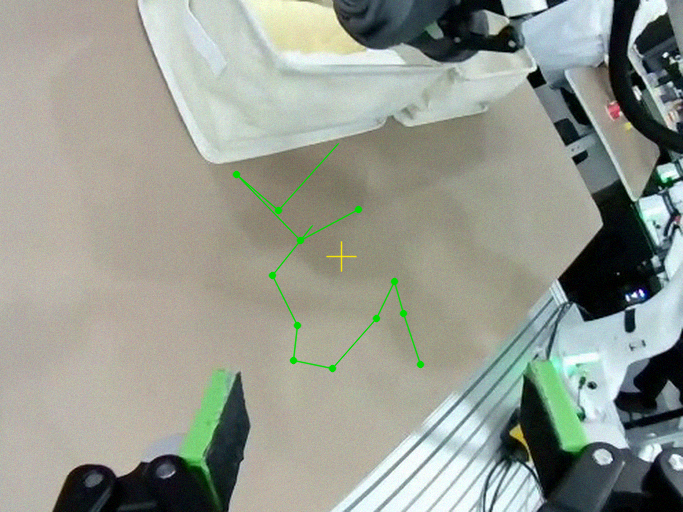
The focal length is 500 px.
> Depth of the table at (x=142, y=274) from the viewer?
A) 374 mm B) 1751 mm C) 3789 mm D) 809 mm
A
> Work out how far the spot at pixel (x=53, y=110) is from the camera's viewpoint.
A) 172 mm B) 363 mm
B
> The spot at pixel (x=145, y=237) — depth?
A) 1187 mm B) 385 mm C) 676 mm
B
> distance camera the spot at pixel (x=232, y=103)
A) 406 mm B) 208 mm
A
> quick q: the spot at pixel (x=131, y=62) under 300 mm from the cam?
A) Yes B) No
B
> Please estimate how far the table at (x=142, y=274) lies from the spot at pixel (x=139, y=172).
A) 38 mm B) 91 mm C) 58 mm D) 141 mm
B
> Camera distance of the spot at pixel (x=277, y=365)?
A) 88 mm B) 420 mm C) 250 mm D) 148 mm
B
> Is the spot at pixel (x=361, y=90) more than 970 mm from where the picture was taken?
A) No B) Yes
A
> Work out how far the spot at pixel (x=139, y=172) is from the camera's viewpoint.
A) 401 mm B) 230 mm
A
